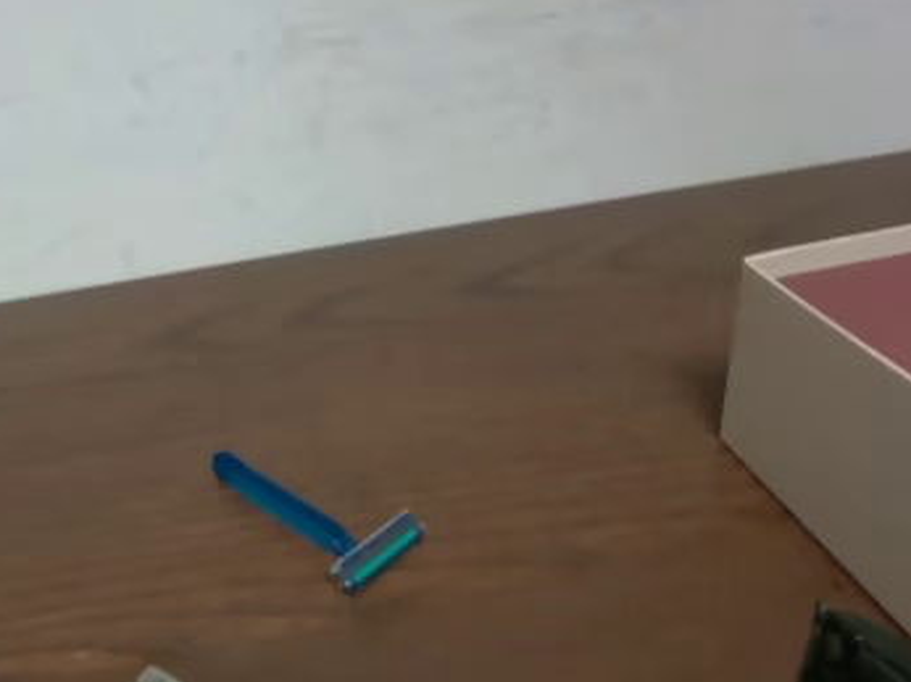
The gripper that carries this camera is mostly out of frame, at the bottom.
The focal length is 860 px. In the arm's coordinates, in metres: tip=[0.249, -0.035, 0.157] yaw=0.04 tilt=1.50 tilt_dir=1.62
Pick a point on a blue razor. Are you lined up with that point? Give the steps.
Blue razor: at (312, 517)
Spot straight below the gripper: below the image
Gap right in the image ~ -0.038 m
Gap up in the image ~ 0.212 m
Image right, in the arm's axes = (cos(yaw), sin(yaw)) = (cos(0.04), sin(0.04)) = (0.999, 0.040)
Image up, in the arm's axes = (-sin(yaw), cos(yaw)) = (-0.040, 0.999)
Move = gap right * image right + gap up * image up = -0.038 * (0.999, 0.040) + 0.212 * (-0.040, 0.999) = (-0.046, 0.210) m
Goal = tip + move = (0.249, -0.035) + (-0.046, 0.210) = (0.203, 0.175) m
Distance to move = sqrt((-0.046)**2 + 0.210**2) = 0.215 m
Lined up (within 0.02 m)? 0.215 >= 0.02, so no
